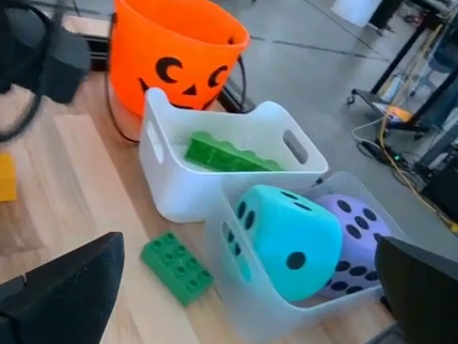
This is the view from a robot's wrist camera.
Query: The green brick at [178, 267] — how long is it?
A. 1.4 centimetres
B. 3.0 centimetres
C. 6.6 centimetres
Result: C
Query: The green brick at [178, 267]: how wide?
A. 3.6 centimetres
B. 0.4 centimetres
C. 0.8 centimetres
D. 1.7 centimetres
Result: A
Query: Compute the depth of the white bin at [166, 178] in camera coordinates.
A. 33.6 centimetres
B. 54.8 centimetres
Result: A
